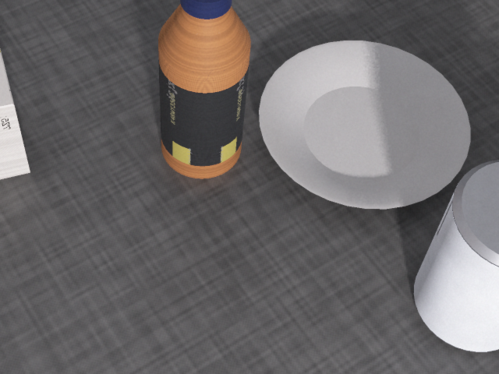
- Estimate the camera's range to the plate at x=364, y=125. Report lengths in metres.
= 0.664
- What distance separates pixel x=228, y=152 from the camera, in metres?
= 0.619
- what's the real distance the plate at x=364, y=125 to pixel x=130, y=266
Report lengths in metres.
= 0.199
